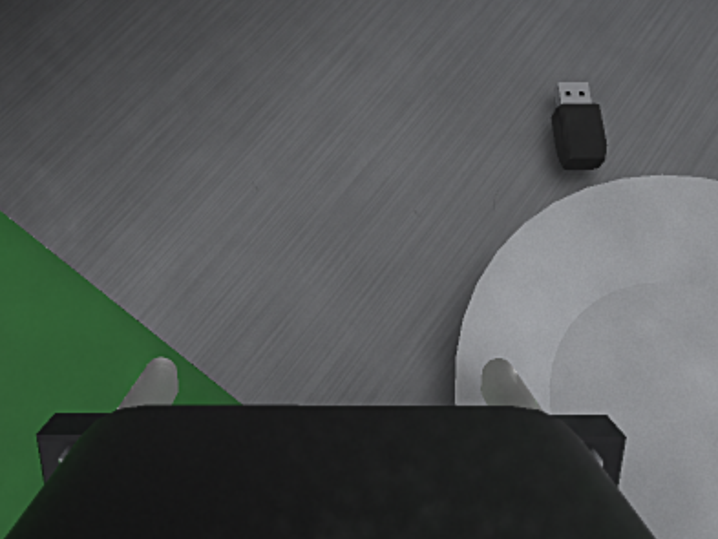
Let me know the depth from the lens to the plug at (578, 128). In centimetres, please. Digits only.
23.2
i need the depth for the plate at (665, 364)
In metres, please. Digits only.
0.207
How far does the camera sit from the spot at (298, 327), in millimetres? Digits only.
209
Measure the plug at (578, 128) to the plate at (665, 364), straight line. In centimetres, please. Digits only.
9.0
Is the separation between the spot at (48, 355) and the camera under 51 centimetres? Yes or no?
yes
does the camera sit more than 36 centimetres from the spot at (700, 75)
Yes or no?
no
